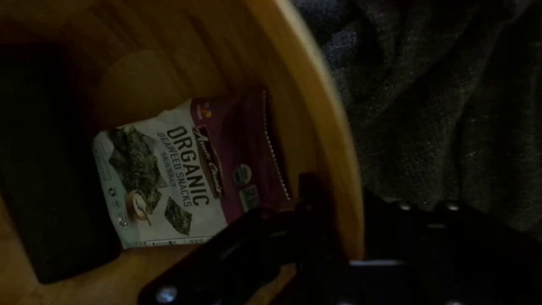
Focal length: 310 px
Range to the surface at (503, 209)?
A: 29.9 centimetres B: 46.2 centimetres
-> A: 29.9 centimetres
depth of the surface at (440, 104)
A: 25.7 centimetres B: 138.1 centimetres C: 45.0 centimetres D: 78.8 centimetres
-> A: 25.7 centimetres
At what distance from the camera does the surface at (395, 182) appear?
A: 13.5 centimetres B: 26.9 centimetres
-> B: 26.9 centimetres
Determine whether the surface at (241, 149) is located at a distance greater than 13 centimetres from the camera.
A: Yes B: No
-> A: Yes
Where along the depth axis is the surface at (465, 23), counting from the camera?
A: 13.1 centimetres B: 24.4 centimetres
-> B: 24.4 centimetres
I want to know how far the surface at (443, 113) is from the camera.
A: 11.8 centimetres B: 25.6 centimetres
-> B: 25.6 centimetres
